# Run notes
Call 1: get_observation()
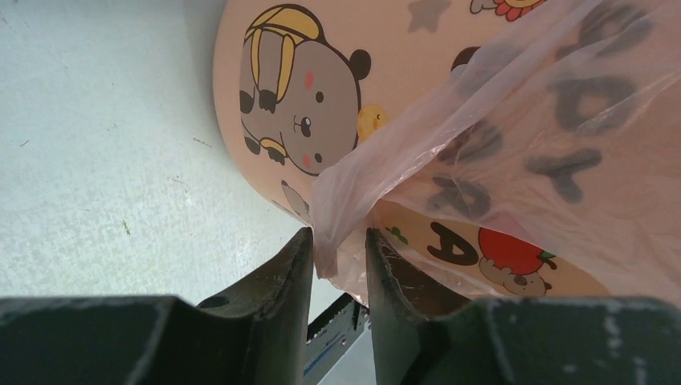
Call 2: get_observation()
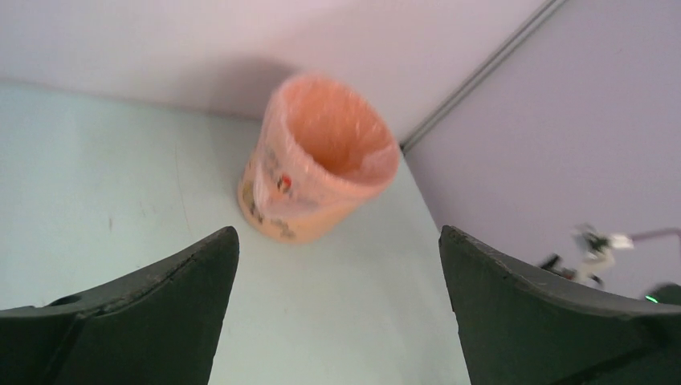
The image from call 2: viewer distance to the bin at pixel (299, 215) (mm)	576
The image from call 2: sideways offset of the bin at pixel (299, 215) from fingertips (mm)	left 68
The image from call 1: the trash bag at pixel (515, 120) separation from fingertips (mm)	83
